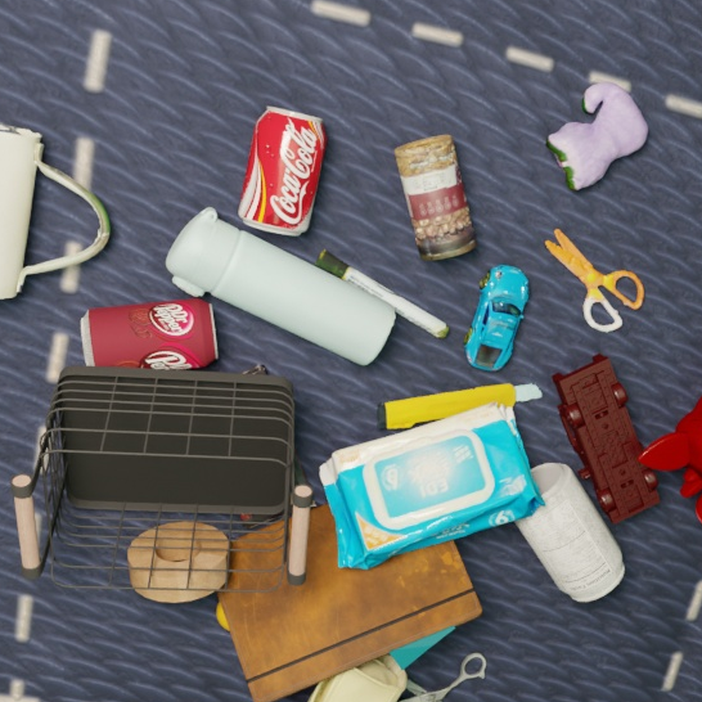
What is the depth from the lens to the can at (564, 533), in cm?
122.1
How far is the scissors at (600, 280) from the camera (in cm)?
118.4
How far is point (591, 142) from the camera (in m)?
1.11
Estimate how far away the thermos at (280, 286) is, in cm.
108.2
